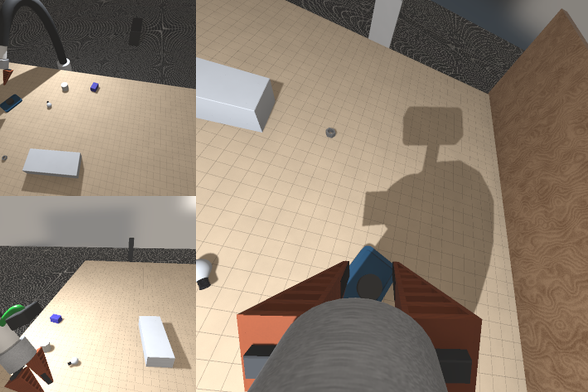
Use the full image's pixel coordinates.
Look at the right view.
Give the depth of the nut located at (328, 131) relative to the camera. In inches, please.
16.5 inches
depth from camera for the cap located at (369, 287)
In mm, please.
296 millimetres
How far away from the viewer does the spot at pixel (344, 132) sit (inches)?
17.2 inches
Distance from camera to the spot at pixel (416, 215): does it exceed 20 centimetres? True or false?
true
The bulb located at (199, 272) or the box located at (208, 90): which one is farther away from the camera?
the box
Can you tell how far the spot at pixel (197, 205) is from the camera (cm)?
27.8 centimetres
